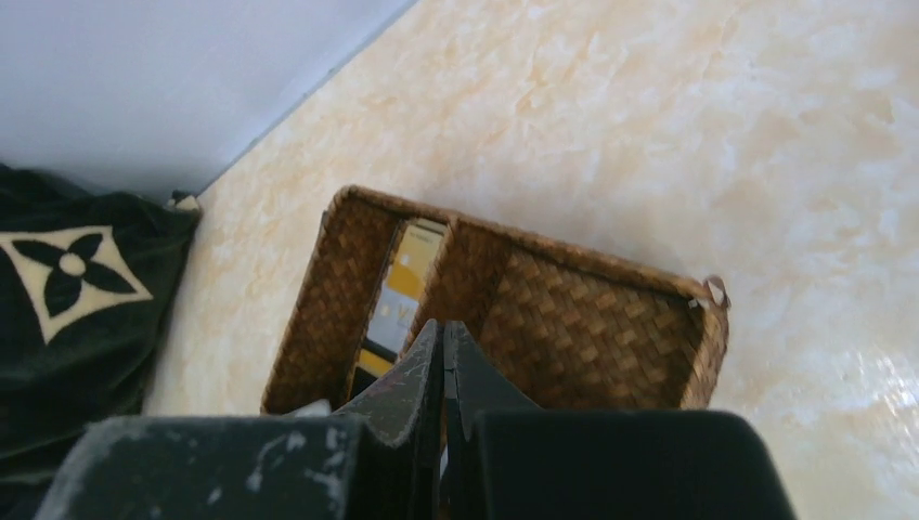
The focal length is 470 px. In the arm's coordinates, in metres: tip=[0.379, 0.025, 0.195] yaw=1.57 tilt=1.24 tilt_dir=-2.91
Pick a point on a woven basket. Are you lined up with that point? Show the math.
Woven basket: pixel (598, 329)
Spot straight below the gripper: (608, 366)
Offset right in the picture ≈ -0.004 m
Offset up in the picture ≈ 0.023 m
Picture right, in the arm's axes = (cos(yaw), sin(yaw)) = (cos(1.57), sin(1.57)) = (0.001, 1.000)
Picture up, in the arm's axes = (-sin(yaw), cos(yaw)) = (-1.000, 0.001)
Move = offset right × picture right + offset up × picture up = -0.004 × (0.001, 1.000) + 0.023 × (-1.000, 0.001) = (-0.023, -0.004) m
New position = tip + move = (0.379, 0.025) + (-0.023, -0.004) = (0.356, 0.021) m
Distance to move = √((-0.023)² + (-0.004)²) = 0.023 m
Lined up (within 0.02 m)? 0.023 ≥ 0.02, so no
